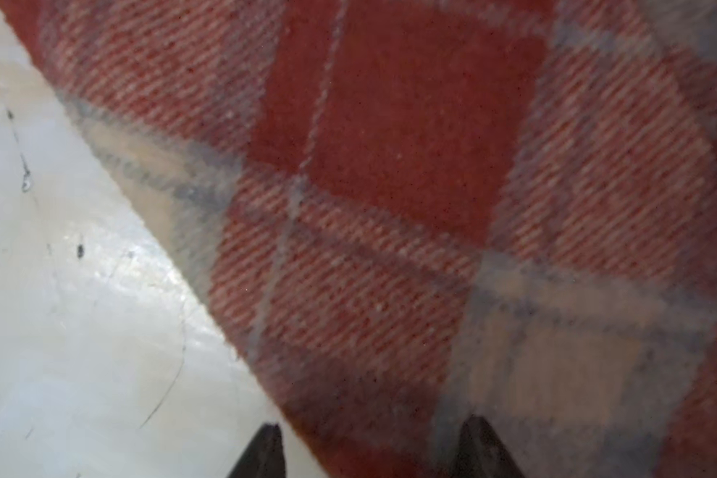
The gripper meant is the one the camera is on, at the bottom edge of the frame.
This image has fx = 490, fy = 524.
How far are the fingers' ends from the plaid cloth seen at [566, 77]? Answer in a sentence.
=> The straight-line distance between the gripper tips and the plaid cloth seen at [566, 77] is 0.076 meters.
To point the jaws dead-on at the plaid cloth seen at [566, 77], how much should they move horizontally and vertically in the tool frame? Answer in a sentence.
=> Aligning the claw with the plaid cloth seen at [566, 77] in the end effector's frame takes 0.037 meters to the right and 0.061 meters up.
